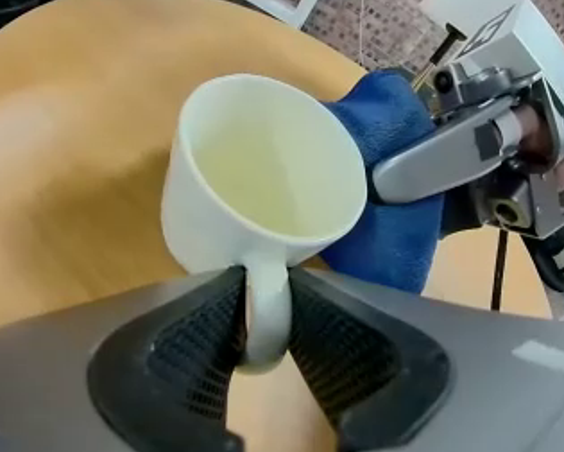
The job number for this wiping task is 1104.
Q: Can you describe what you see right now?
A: My gripper is holding a white mug by its handle above a round wooden table, while another robot gripper holds a blue cloth against the mug.
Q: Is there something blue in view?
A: Yes, there is
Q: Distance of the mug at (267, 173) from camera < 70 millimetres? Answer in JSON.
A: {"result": false}
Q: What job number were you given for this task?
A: The job number is 1104.
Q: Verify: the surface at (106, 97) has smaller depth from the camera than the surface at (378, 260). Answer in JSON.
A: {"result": false}
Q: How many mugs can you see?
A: Just one
